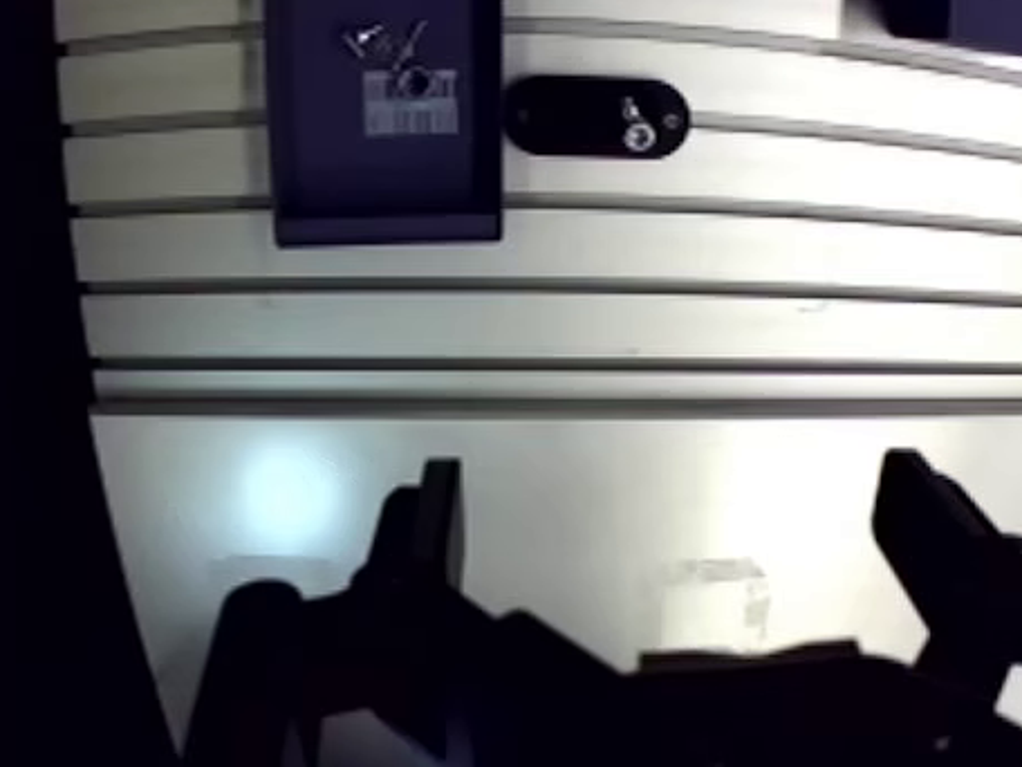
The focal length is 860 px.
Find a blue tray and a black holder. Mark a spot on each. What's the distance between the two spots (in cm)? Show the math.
Blue tray: at (386, 191), depth ~ 47.1 cm
Black holder: at (563, 113), depth ~ 45.5 cm
Difference in the image plane ~ 10.6 cm
Depth difference = 47.1 - 45.5 = 1.6 cm
Straight-line distance = sqrt(difference in the image plane**2 + depth difference**2) = sqrt(10.6**2 + 1.6**2) = 10.7 cm
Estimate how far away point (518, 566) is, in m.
0.57
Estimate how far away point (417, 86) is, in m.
0.45
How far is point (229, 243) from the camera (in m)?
0.48
